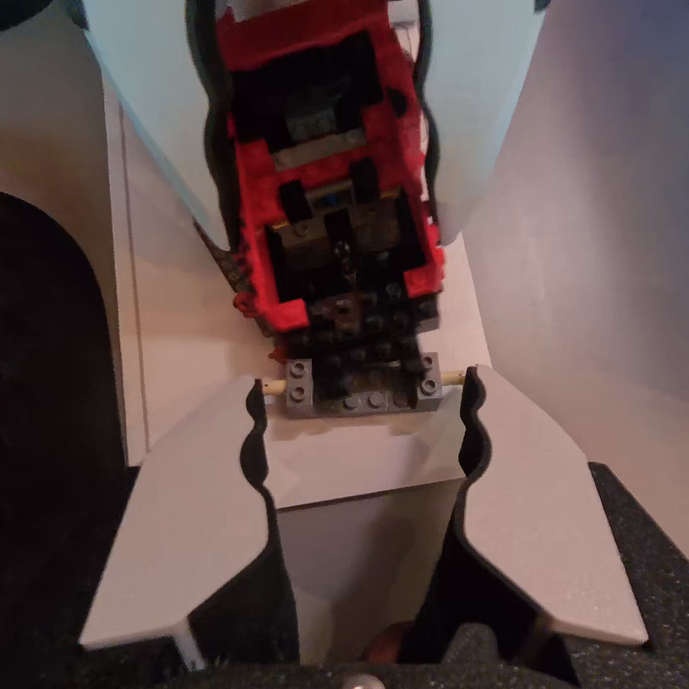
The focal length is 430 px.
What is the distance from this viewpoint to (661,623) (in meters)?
0.05

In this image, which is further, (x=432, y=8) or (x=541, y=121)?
(x=541, y=121)

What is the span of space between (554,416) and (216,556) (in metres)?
0.12

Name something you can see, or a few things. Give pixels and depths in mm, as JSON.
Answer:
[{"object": "grey axle block", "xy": [365, 390], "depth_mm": 143}]

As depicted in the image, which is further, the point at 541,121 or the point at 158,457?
the point at 541,121

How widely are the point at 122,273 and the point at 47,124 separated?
0.231ft

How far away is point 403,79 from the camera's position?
0.486 ft

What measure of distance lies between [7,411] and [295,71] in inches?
5.38

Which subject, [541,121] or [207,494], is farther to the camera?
[541,121]

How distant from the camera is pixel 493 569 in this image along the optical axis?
0.203ft

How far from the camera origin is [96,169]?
0.593 feet

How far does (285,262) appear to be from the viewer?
0.15 m

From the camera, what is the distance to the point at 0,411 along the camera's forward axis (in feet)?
0.43

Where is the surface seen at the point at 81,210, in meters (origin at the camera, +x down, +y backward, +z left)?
(-0.047, -0.175, 0.097)

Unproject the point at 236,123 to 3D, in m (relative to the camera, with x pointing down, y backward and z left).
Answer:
(-0.069, -0.154, 0.034)

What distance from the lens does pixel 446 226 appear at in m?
0.13

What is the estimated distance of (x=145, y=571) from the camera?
6.6cm

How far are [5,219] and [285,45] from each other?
10.7 centimetres
